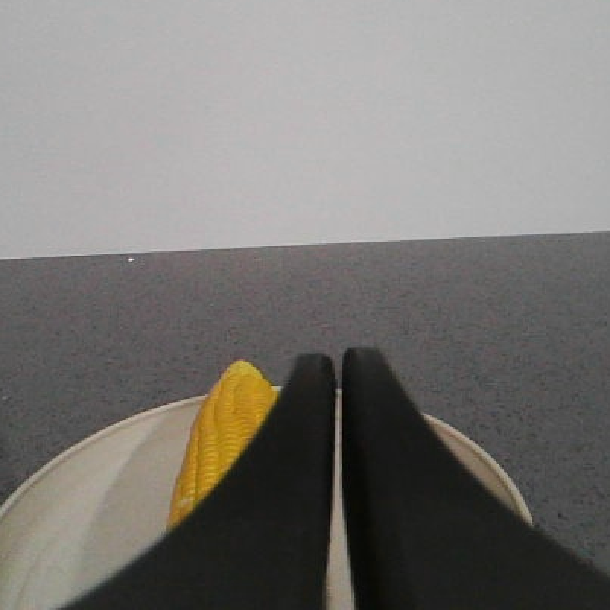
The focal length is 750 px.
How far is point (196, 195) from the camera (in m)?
0.671
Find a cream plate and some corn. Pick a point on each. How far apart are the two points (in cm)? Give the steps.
Cream plate: at (47, 510), depth ≈ 30.0 cm
Corn: at (219, 435), depth ≈ 29.0 cm
Gap in the image plane ≈ 7.6 cm
Depth gap = 30.0 − 29.0 = 1.0 cm
Straight-line distance = √(gap in the image plane² + depth gap²) = √(7.6² + 1.0²) = 7.7 cm
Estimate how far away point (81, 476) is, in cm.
31.9
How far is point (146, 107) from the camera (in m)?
0.645
